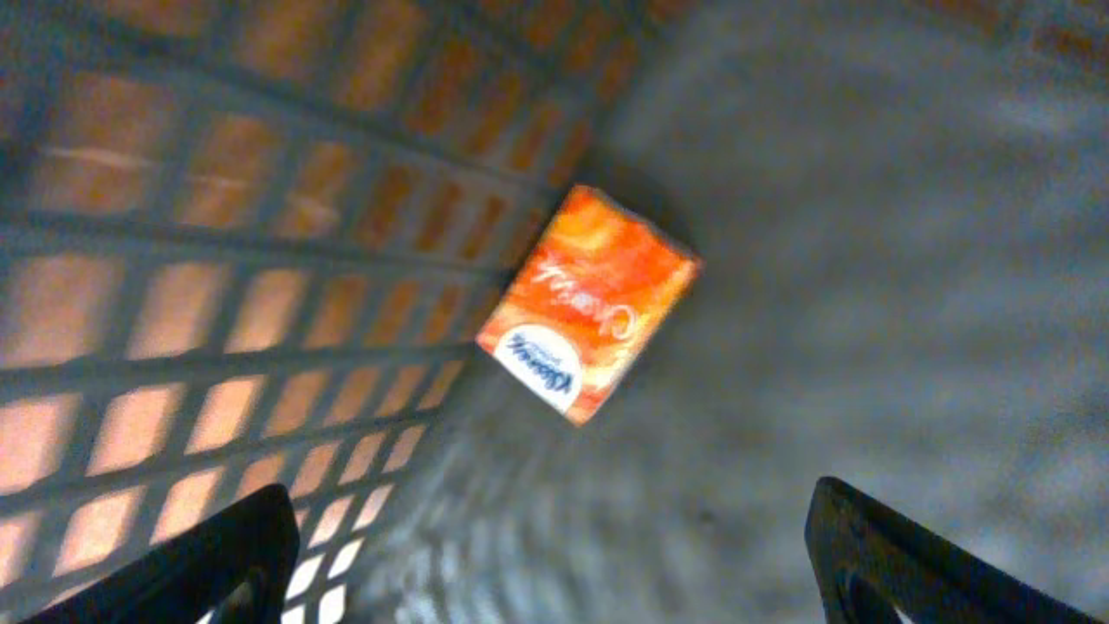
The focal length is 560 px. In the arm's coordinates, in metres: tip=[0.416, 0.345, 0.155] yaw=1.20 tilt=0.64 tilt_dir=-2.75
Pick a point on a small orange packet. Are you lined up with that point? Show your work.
Small orange packet: pixel (607, 276)
Going straight down, the gripper lands at: (713, 399)
Offset right in the image ≈ -0.033 m
Offset up in the image ≈ 0.046 m
Image right, in the arm's axes = (cos(yaw), sin(yaw)) = (cos(1.20), sin(1.20)) = (0.362, 0.932)
Image up, in the arm's axes = (-sin(yaw), cos(yaw)) = (-0.932, 0.362)
Move = offset right · image right + offset up · image up = -0.033 · (0.362, 0.932) + 0.046 · (-0.932, 0.362) = (-0.055, -0.014) m
Target = tip + move = (0.416, 0.345) + (-0.055, -0.014) = (0.361, 0.331) m
Distance to move = √((-0.055)² + (-0.014)²) = 0.057 m
Lined up (within 0.02 m)? 0.057 ≥ 0.02, so no
